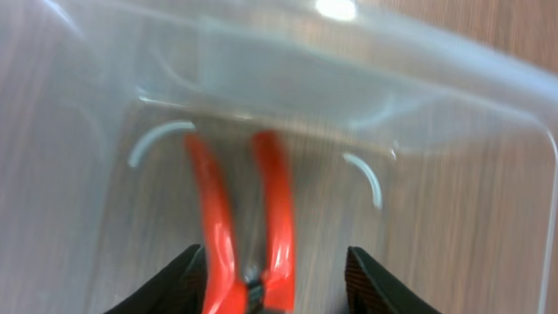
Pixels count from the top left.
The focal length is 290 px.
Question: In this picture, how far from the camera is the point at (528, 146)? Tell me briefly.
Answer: Close to 21.2cm.

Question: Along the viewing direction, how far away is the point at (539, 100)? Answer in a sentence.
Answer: I'd estimate 21.5cm.

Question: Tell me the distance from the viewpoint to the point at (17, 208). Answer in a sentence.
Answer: Its depth is about 13.6cm.

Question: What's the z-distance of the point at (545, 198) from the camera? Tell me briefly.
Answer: 21.5cm from the camera.

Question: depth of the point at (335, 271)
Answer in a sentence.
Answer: Its depth is about 17.2cm.

